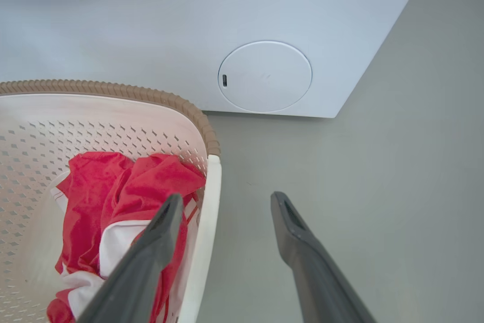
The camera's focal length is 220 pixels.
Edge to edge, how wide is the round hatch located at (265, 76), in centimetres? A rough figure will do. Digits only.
11
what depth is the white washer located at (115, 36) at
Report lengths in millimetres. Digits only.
228
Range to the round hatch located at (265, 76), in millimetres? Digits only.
256
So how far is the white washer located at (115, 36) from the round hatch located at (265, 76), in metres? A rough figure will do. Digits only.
0.17
